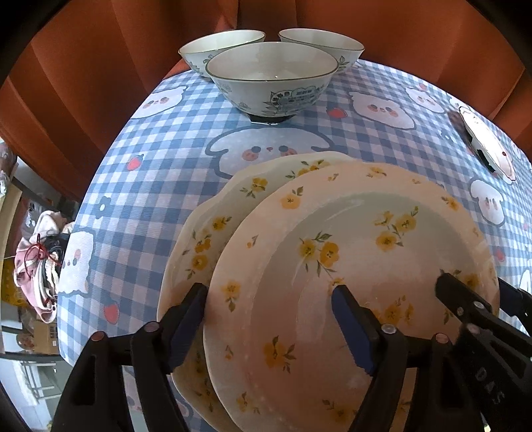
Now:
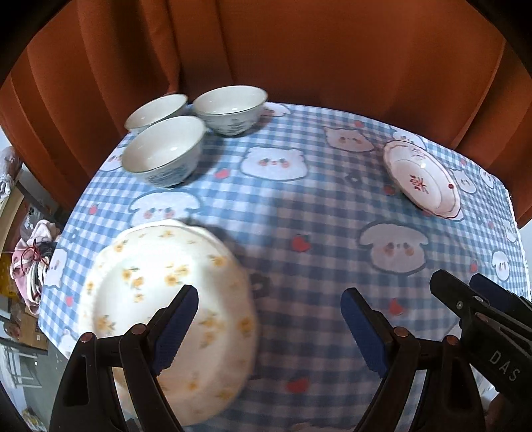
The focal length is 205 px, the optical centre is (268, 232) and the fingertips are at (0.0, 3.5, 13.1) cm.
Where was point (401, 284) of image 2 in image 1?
[498, 234]
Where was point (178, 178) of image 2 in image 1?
[298, 106]
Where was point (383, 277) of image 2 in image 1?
[490, 227]
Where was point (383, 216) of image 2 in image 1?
[476, 173]
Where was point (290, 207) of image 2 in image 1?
[419, 156]
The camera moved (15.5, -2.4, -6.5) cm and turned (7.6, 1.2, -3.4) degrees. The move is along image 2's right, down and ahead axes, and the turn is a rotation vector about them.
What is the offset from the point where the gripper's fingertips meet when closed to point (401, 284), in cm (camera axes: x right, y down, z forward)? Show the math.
Same point in image 1: (498, 234)
Lens distortion: too large to triangulate
Depth ≈ 21.3 cm
Right of the camera ≈ 16.8 cm
Down from the camera ≈ 6.6 cm
Offset = (right, down, depth) - fingertips = (16.8, 6.6, 21.3) - (0.0, 3.5, 13.1) = (16.8, 3.1, 8.2) cm
If I closed now, would that point be between the fingertips? no
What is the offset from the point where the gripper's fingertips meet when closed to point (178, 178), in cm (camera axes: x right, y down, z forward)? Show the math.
Same point in image 1: (298, 106)
Lens distortion: too large to triangulate
Depth ≈ 24.1 cm
Right of the camera ≈ -11.7 cm
Down from the camera ≈ -7.0 cm
Offset = (right, down, depth) - fingertips = (-11.7, -7.0, 24.1) - (0.0, 3.5, 13.1) = (-11.7, -10.5, 11.0) cm
If I closed now, would that point be between the fingertips? no
